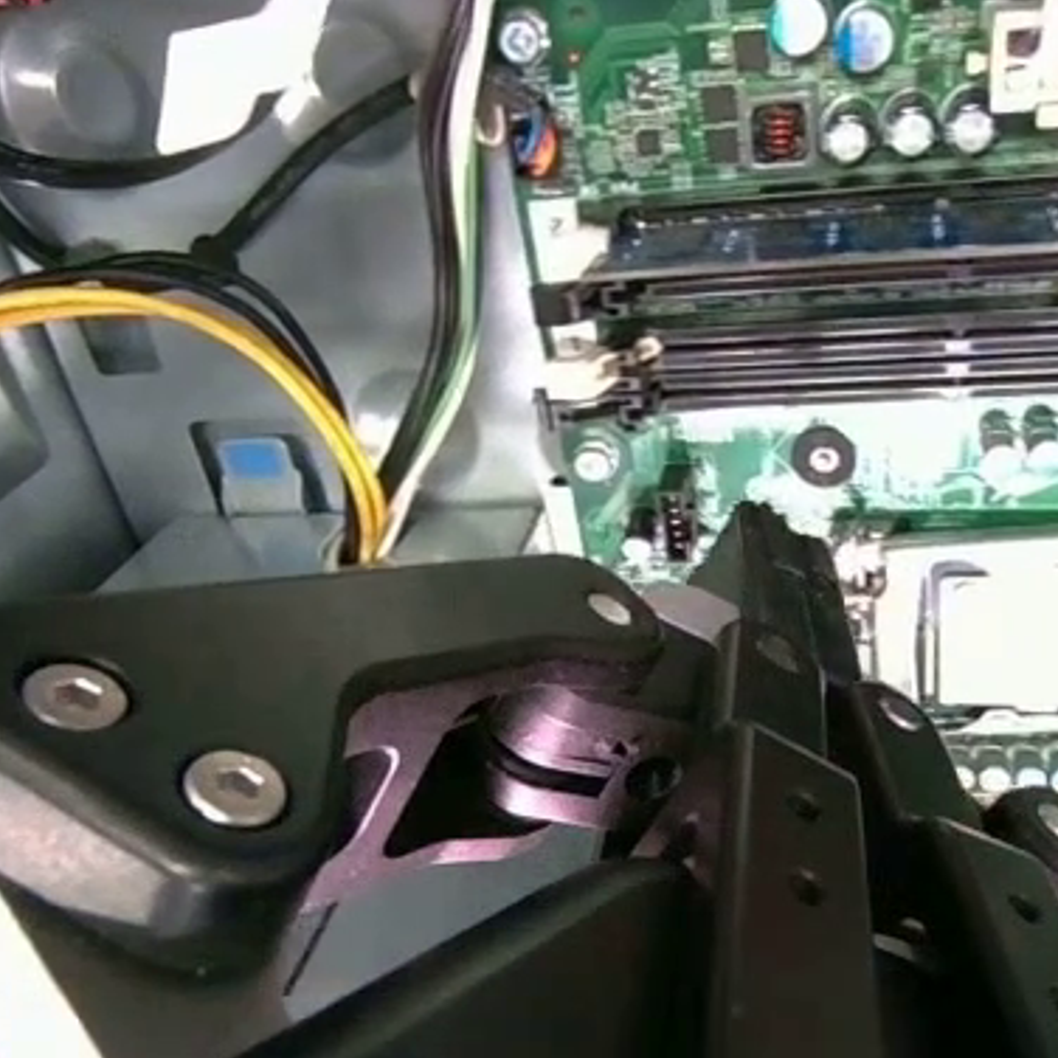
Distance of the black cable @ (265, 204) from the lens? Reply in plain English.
Seen from the camera, the black cable @ (265, 204) lies at a depth of 202 mm.

